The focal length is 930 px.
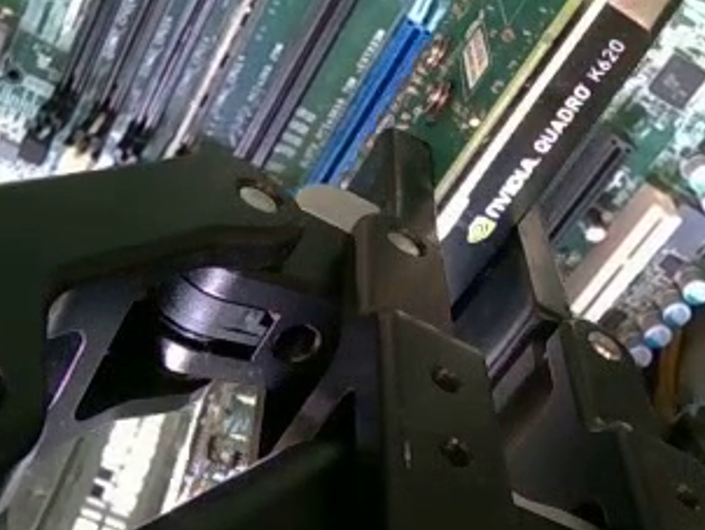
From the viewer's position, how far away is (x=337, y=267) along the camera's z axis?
0.116 metres

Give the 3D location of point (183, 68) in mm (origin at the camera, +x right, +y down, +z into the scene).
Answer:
(-43, -50, 238)

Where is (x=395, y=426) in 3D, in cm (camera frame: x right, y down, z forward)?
(0.4, 1.4, 8.2)

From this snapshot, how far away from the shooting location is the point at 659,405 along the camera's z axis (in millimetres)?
266

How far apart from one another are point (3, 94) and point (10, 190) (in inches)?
6.69

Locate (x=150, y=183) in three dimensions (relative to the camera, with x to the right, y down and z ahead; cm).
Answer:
(-2.2, -0.9, 10.3)

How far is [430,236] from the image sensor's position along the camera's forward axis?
0.122 meters

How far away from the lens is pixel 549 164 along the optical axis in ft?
0.434

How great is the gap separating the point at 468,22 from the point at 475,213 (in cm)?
3.8

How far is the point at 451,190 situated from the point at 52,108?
0.144 metres

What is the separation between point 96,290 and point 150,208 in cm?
1.3

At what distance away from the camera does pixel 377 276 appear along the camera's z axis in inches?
4.24

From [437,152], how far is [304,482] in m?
0.073

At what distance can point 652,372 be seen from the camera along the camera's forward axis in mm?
277

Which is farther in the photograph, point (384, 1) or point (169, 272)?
point (384, 1)

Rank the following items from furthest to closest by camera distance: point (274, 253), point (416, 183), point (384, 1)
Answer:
point (384, 1), point (416, 183), point (274, 253)

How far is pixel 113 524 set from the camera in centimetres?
23.4

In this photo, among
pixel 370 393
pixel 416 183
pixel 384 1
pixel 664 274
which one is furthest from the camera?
pixel 664 274

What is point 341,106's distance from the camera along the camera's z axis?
0.242 meters

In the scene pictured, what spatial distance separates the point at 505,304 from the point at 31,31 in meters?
0.158

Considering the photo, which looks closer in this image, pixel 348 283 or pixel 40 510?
pixel 348 283

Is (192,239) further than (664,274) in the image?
No

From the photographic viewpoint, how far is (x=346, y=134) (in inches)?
9.58
